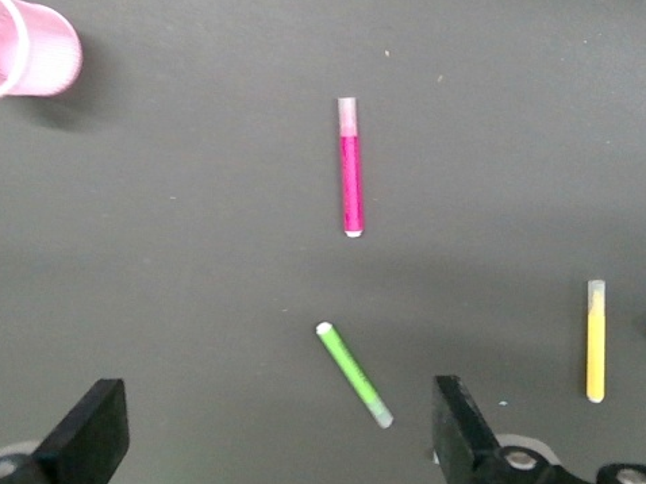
If grasping right here misses the pink marker seen at (349, 166), was the gripper too far to the right or left in the camera view? Answer: Left
Viewed upside down, would the pink marker seen at (349, 166) look higher in the photo than the green marker seen at (353, 373)? Answer: No
